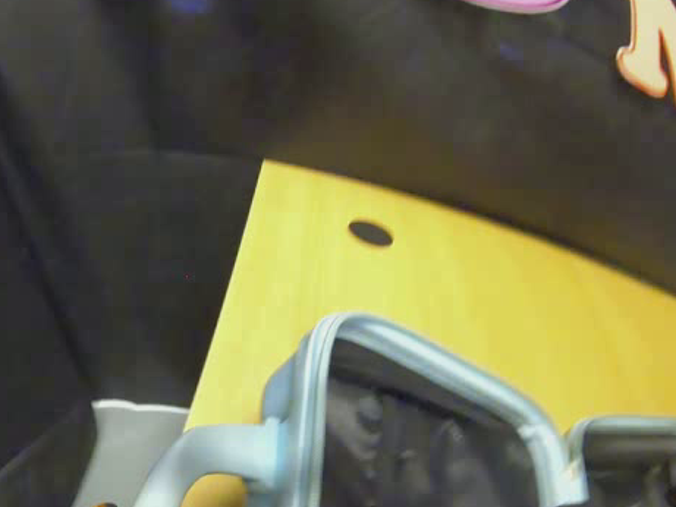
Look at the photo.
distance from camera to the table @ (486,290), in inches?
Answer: 20.9 inches.
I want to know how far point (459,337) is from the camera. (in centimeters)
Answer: Around 44.9 centimeters.
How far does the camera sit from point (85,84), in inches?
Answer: 19.4 inches from the camera.
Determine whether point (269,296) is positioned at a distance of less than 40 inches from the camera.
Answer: Yes.
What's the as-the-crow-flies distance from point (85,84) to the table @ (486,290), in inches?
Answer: Close to 21.6 inches.
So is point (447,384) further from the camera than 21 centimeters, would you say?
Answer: Yes.
